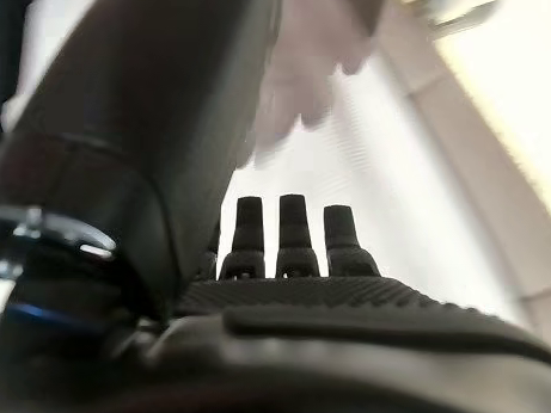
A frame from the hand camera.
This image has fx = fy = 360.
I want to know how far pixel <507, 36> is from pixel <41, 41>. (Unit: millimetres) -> 553 millimetres
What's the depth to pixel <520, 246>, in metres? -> 0.462 metres
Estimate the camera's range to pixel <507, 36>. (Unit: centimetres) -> 48.7 centimetres
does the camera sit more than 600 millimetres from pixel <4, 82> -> no
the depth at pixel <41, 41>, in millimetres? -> 313 millimetres
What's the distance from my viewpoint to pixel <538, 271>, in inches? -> 18.2 inches
